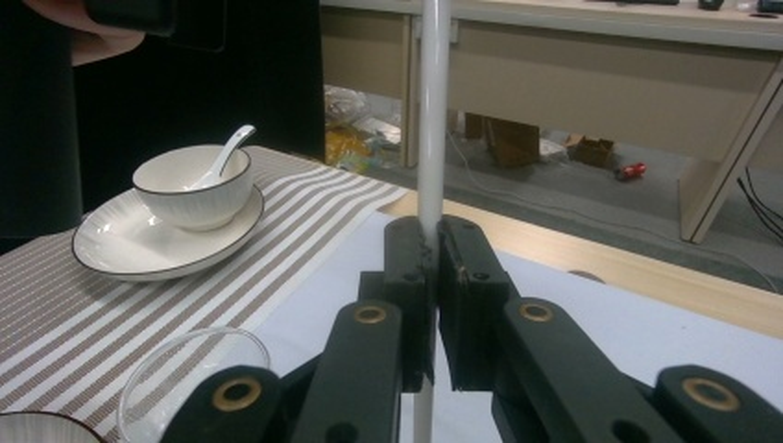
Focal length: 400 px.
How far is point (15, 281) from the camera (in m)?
0.382
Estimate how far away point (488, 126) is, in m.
2.022
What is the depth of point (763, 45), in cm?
112.4
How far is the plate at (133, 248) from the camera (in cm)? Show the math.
Real size ≈ 16.6 cm
Opposite edges: (74, 235), (249, 232)
Apparent size = √((249 - 74)² + (235 - 232)²) = 175 px
Distance = focal length · real size / apparent size = 400 · 16.6 / 175 = 37.9 cm
